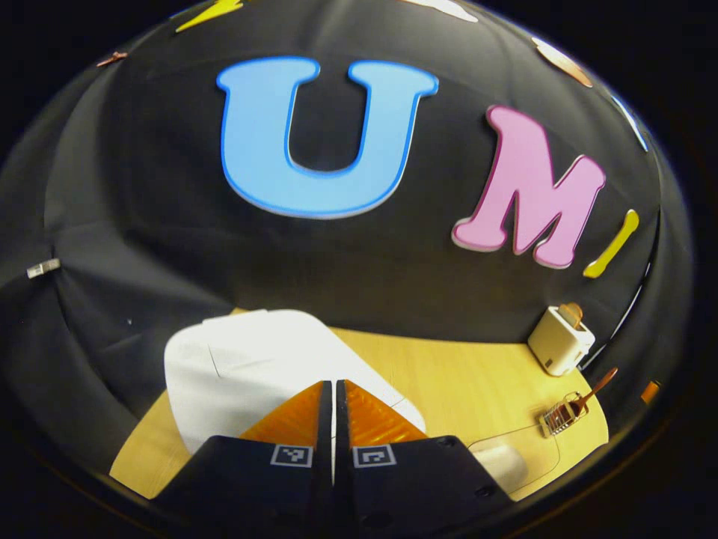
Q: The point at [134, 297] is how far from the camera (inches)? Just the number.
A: 15.9
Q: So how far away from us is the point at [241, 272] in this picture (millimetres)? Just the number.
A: 455
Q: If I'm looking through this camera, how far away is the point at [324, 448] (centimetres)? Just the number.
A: 6.4
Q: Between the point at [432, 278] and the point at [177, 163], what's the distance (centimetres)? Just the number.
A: 54.8
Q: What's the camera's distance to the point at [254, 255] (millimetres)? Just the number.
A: 427
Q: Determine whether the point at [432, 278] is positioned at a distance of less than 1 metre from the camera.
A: Yes
